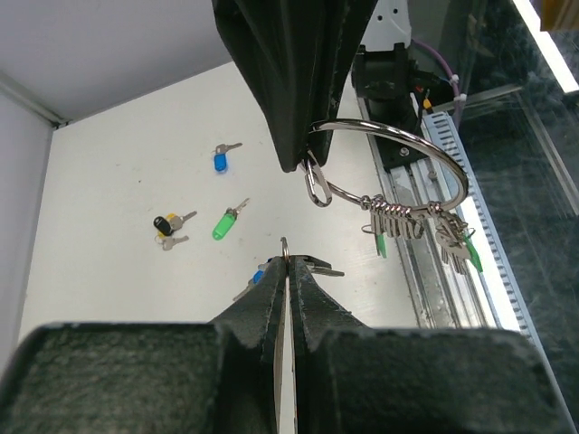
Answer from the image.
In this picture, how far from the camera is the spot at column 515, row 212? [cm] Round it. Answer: 47 centimetres
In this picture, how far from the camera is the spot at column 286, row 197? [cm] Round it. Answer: 58 centimetres
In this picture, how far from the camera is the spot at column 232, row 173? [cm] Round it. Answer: 63 centimetres
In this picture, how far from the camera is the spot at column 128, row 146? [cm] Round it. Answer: 74 centimetres
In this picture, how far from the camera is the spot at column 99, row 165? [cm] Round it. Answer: 75 centimetres
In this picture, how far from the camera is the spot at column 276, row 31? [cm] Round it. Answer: 14 centimetres
